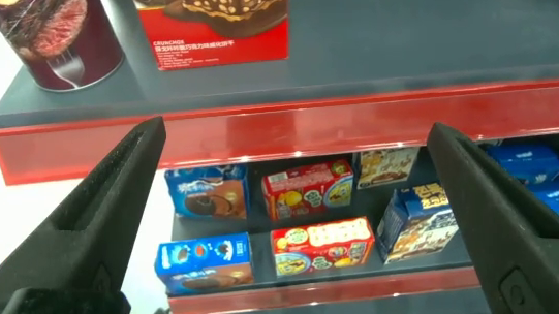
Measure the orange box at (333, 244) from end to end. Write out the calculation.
True size ≈ 13.5 cm
Edges: (274, 254), (373, 239)
Apparent size = √((373 − 274)² + (254 − 239)²) = 100 px
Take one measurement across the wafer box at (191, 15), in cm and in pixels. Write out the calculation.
True size ≈ 8.7 cm
Edges: (140, 15), (286, 15)
Apparent size = 286 − 140 = 146 px
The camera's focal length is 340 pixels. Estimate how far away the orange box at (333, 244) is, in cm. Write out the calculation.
Distance from the camera = focal length × true size ÷ apparent size = 340 × 13.5 ÷ 100 = 45.9 cm
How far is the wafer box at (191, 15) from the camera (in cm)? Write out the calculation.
Distance from the camera = focal length × true size ÷ apparent size = 340 × 8.7 ÷ 146 = 20.3 cm
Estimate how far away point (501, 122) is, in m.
0.220
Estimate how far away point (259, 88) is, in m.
0.210
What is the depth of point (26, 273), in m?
0.068
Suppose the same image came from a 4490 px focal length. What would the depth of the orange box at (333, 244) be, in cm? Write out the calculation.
Distance from the camera = focal length × true size ÷ apparent size = 4490 × 13.5 ÷ 100 = 606.1 cm
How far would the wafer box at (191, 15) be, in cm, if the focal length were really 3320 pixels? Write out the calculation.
Distance from the camera = focal length × true size ÷ apparent size = 3320 × 8.7 ÷ 146 = 197.8 cm
